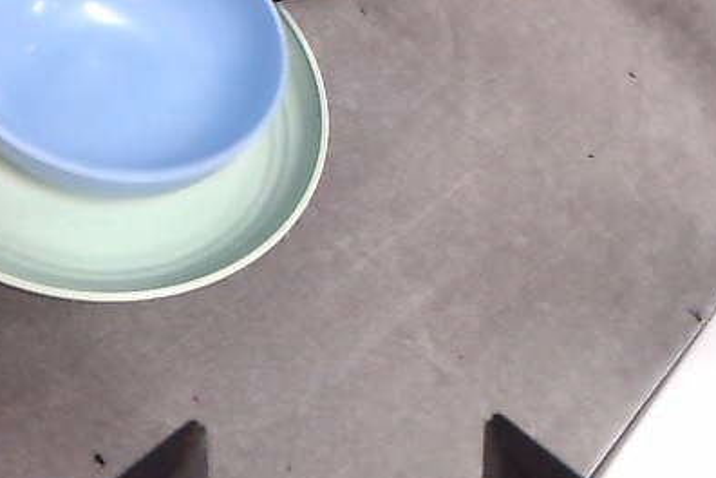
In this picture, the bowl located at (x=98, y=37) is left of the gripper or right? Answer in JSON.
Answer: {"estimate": "left"}
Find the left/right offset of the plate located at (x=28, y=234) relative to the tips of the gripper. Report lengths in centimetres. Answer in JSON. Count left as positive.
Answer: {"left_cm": 13.0}
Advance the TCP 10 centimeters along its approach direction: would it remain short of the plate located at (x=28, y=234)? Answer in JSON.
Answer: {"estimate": true}
